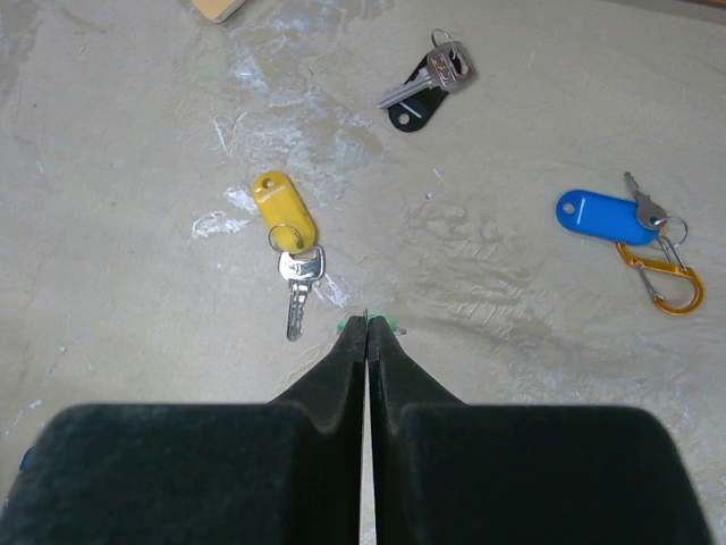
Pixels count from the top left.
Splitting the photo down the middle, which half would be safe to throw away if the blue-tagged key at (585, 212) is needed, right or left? left
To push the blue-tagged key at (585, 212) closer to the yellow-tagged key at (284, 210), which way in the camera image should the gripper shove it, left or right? left
